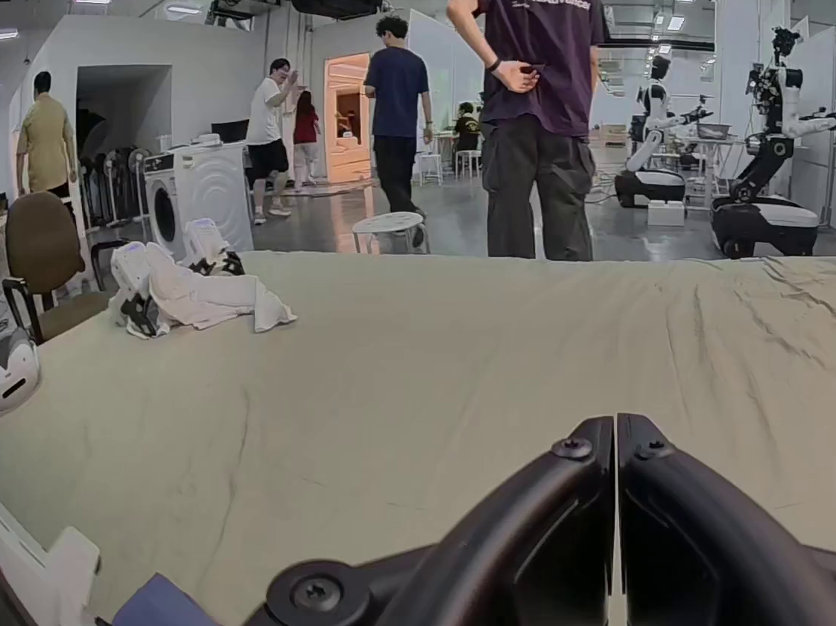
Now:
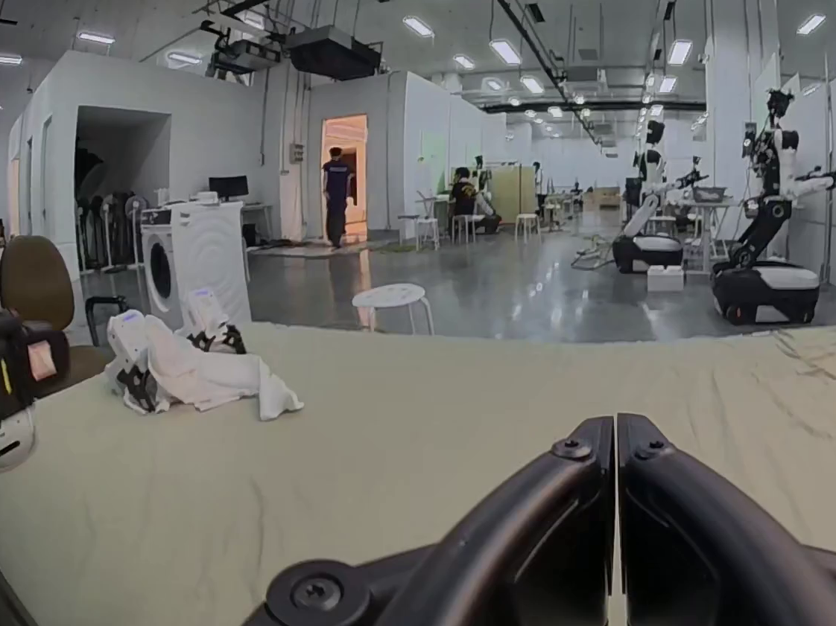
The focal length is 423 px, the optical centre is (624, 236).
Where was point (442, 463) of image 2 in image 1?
[423, 363]
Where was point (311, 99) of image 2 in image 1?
[312, 40]
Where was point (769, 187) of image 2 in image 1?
[771, 125]
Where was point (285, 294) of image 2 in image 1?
[289, 231]
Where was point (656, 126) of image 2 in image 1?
[662, 62]
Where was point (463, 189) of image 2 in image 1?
[467, 124]
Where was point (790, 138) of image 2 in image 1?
[795, 76]
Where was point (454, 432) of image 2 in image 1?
[438, 337]
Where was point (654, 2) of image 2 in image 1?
out of view
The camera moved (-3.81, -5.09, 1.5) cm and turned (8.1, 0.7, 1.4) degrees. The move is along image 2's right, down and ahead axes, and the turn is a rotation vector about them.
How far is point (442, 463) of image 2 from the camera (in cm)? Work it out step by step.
Same point in image 1: (423, 363)
Lens distortion: too large to triangulate
Estimated depth ≈ 50.9 cm
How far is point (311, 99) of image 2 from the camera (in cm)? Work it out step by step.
Same point in image 1: (312, 40)
Lens distortion: too large to triangulate
Estimated depth ≈ 625.7 cm
